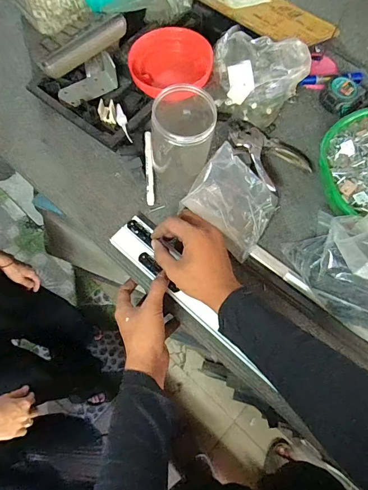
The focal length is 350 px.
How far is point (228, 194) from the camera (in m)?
0.53
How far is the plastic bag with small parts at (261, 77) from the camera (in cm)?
61.4
